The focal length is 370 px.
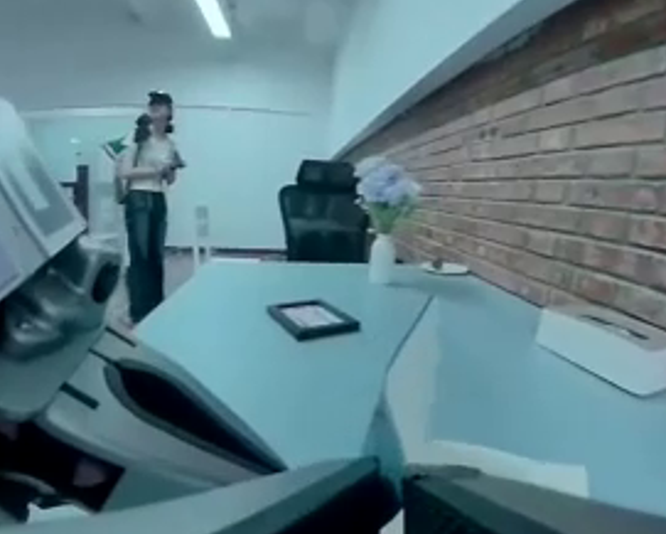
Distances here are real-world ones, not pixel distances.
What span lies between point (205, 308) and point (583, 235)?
2.480 feet

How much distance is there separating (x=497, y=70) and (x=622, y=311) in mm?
802

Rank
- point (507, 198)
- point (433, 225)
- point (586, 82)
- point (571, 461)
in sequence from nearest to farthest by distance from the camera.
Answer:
point (571, 461), point (586, 82), point (507, 198), point (433, 225)

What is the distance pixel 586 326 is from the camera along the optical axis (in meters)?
0.448

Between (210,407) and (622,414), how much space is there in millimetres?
432

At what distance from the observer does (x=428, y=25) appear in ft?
3.824

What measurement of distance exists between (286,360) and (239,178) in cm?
474.1

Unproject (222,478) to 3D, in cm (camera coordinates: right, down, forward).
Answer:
(-4.1, 7.4, 11.9)

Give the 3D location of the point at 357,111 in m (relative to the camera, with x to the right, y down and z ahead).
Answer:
(0.161, -1.157, 2.669)

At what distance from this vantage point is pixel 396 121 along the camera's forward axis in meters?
2.073

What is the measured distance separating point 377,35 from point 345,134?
1285 mm

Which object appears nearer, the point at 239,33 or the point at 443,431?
the point at 443,431

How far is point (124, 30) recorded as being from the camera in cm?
436.4

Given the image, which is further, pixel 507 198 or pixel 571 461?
pixel 507 198

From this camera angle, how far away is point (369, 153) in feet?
9.411

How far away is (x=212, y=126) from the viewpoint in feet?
15.649

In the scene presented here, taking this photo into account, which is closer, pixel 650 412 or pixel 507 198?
pixel 650 412

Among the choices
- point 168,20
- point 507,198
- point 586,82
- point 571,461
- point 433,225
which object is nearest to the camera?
point 571,461

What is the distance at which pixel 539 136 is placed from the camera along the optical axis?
0.773 meters

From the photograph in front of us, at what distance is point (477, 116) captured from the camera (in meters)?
1.089

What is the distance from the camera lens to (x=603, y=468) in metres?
0.249

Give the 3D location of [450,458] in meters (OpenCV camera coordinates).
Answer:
(0.095, 0.161, 0.273)

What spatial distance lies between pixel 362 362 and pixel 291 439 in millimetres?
181
